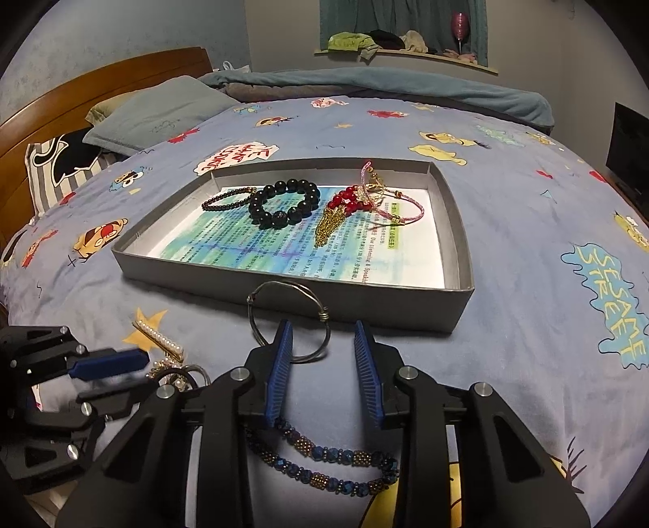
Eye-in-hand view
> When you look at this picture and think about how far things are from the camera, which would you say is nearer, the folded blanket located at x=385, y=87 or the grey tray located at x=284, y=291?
the grey tray
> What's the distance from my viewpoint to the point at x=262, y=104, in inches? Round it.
34 in
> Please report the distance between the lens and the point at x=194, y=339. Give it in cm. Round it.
14 cm
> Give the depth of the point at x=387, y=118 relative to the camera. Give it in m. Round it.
0.57 m
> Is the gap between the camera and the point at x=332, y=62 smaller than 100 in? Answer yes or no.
yes
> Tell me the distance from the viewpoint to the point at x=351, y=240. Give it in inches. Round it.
8 in
